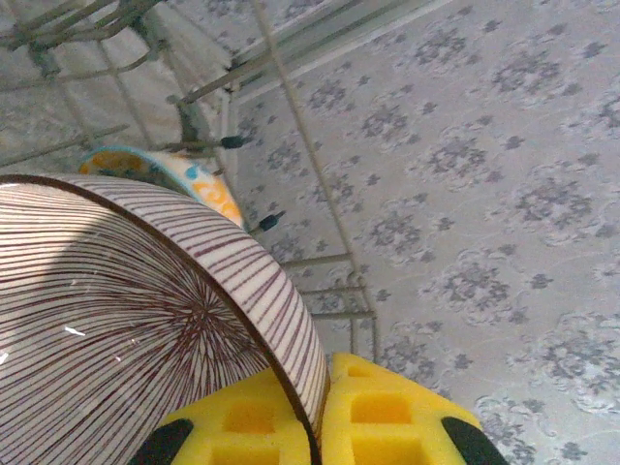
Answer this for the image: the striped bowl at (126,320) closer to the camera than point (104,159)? Yes.
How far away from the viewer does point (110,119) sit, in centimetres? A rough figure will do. 31 cm.
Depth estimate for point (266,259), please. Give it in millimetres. 83 mm.
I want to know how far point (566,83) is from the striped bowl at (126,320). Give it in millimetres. 348 mm.
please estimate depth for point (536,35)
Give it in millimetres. 316 mm.
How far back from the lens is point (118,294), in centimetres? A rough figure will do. 12 cm.
